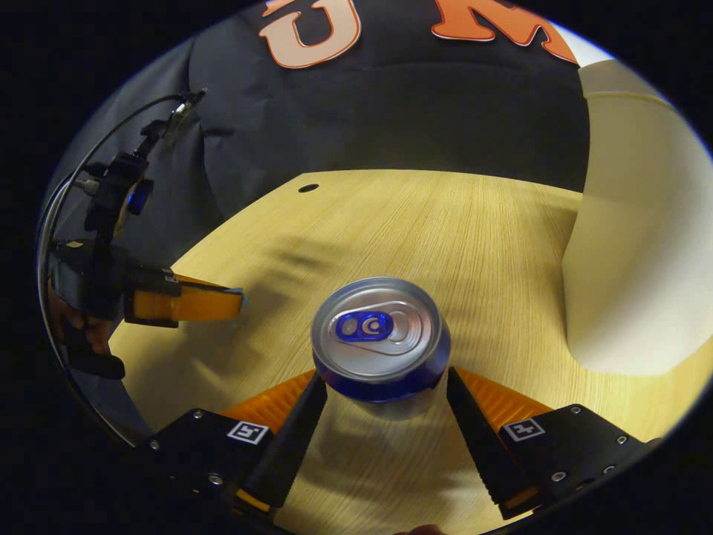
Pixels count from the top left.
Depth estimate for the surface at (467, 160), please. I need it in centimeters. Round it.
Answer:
Close to 42 cm.
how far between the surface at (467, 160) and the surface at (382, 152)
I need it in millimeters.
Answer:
approx 196 mm
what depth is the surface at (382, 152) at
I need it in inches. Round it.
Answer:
I'd say 20 in.
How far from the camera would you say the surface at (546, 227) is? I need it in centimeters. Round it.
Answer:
Approximately 26 cm.
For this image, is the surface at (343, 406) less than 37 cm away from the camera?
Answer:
Yes
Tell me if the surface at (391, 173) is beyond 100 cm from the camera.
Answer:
No
